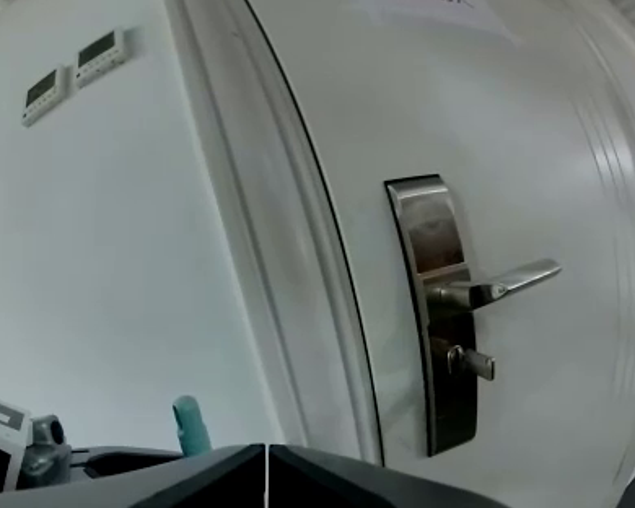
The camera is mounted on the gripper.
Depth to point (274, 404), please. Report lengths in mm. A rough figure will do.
about 203 mm
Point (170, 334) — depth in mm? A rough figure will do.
about 220 mm
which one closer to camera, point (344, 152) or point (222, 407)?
point (222, 407)
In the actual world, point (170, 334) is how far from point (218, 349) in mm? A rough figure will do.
about 57 mm
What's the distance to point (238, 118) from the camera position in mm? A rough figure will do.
about 239 mm
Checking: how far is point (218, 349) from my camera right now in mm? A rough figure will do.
about 226 mm
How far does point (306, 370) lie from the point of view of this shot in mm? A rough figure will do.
about 219 mm
